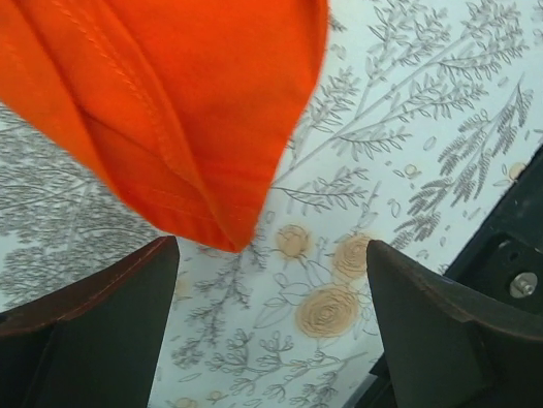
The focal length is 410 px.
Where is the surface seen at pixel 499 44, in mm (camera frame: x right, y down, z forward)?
(111, -78, 194)

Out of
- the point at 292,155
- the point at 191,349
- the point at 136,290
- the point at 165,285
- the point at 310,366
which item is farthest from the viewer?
the point at 310,366

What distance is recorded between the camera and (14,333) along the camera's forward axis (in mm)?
63

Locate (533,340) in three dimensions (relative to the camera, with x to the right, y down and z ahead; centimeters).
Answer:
(3.8, 2.0, 5.8)

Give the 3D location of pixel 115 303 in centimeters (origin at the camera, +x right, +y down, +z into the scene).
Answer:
(-3.6, 2.3, 9.4)

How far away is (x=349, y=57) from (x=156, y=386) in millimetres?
215

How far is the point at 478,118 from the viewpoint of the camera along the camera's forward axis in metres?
0.21

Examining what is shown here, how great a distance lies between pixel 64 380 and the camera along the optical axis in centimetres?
7.3

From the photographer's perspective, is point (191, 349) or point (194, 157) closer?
point (194, 157)

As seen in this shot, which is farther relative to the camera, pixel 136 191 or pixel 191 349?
pixel 191 349

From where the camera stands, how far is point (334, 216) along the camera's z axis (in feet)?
0.71

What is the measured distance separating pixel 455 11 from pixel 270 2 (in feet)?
0.29

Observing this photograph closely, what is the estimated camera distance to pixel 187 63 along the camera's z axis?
169 millimetres

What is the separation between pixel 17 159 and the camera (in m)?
0.18

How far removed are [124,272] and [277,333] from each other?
0.510 feet

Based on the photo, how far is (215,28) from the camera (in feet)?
0.54

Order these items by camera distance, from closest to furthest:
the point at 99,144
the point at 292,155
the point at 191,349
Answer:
the point at 99,144 < the point at 292,155 < the point at 191,349

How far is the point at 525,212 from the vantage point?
0.24 metres

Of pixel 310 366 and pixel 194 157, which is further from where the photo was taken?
pixel 310 366

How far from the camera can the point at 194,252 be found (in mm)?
212

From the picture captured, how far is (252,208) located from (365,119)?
0.232 ft

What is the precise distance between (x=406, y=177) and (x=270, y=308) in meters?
0.11

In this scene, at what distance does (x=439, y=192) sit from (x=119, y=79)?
171mm
